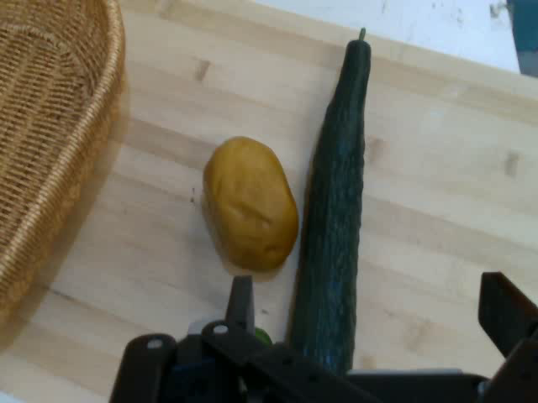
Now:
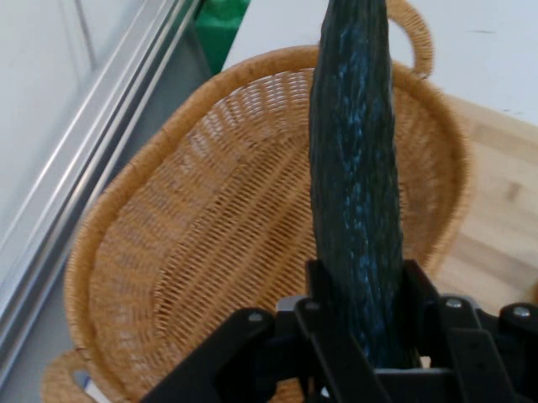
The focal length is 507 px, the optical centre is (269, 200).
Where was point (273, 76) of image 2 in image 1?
out of view
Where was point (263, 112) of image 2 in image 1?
out of view
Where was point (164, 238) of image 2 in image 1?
out of view
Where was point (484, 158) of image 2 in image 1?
[174, 37]
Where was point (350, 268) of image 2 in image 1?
out of view
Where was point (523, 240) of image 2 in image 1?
[210, 120]
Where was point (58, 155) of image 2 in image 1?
out of view
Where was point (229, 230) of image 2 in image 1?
out of view
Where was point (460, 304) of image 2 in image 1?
on the gripper
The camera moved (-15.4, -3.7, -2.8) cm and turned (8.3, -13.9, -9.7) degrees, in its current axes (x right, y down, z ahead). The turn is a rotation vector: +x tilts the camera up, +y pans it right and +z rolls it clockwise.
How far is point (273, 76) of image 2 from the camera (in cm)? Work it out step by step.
Match in image 1: out of view, so can't triangulate
Depth by eye ≈ 50.8 cm
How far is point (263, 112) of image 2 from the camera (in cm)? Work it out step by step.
Match in image 1: out of view, so can't triangulate
Depth by eye ≈ 52.3 cm
